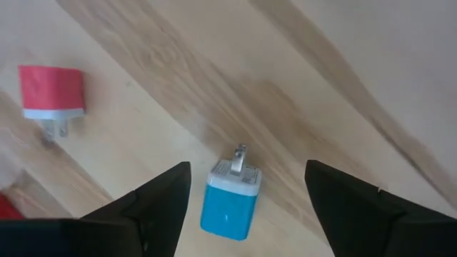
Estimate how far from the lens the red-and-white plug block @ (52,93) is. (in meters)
0.158 meters
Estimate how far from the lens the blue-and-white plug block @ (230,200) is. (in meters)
0.152 meters
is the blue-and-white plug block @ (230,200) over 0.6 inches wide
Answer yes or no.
Yes
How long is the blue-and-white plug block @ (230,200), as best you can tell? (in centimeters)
6.6 centimeters
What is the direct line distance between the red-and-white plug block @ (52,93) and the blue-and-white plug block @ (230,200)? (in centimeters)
14.2 centimeters
